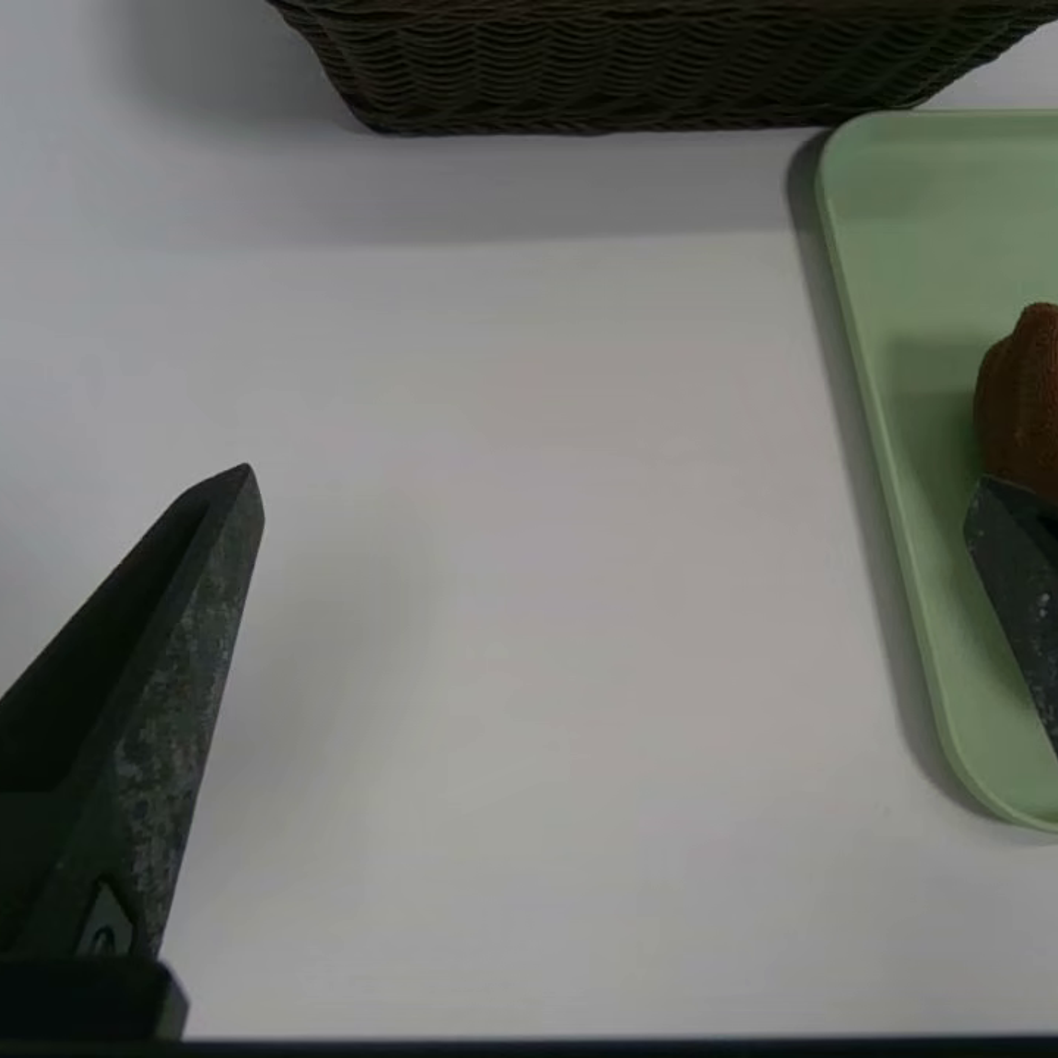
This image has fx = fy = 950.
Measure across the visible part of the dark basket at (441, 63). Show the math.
Actual span ≈ 23.2 cm
Edges: (324, 66), (974, 66)
Span in the image = 974 - 324 = 650 px
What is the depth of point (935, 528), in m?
0.318
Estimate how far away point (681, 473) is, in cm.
32.1
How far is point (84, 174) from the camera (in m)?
0.348
